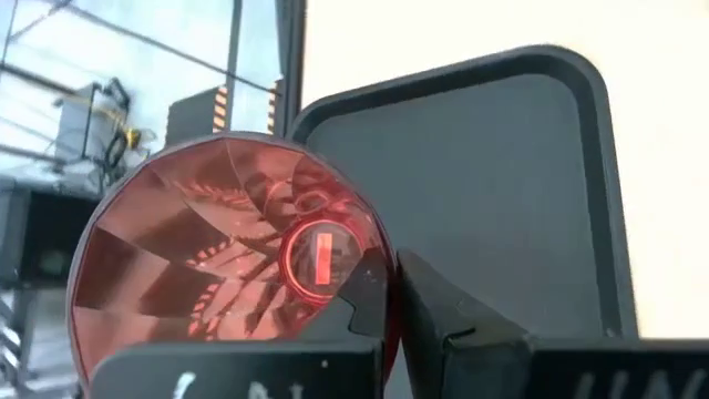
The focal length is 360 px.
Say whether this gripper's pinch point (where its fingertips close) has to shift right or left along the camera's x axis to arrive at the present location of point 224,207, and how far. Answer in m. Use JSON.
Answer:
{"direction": "left", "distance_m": 0.061}

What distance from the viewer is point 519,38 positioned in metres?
0.377

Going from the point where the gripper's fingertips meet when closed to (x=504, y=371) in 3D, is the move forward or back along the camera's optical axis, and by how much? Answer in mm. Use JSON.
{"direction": "back", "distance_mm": 69}

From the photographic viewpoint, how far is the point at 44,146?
100.07 inches

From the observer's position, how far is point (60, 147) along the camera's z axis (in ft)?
8.100

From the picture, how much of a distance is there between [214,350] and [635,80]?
40.9 cm

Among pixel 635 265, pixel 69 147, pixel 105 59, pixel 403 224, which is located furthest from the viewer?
pixel 105 59

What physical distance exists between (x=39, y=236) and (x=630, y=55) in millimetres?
2443

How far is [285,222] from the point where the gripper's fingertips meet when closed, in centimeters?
5.2

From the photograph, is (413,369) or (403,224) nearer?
(413,369)

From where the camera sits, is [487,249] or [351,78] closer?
[487,249]

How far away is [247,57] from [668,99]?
1973 mm

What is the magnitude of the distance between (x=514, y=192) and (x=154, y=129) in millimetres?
2432

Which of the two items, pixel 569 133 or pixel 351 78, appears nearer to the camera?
pixel 569 133

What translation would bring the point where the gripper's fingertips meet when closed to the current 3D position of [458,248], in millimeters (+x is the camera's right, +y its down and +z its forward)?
(95, 29, 263)

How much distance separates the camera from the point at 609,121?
312 mm

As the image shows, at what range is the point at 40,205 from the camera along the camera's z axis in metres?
1.843

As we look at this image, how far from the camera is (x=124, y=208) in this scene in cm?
12.5

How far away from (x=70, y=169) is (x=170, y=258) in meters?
3.035

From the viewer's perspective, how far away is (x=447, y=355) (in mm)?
58

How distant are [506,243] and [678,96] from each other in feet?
0.619

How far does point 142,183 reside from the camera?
12.4cm

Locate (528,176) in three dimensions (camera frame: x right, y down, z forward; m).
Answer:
(0.168, -0.025, 0.349)

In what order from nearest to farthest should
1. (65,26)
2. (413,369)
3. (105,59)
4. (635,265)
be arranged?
(413,369) < (635,265) < (105,59) < (65,26)

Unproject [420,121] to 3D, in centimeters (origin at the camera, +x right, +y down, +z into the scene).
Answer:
(7.4, -9.4, 41.6)

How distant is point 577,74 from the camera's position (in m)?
0.328

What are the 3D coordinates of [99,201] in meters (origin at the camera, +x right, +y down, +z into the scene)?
(-1.529, -0.008, 2.101)
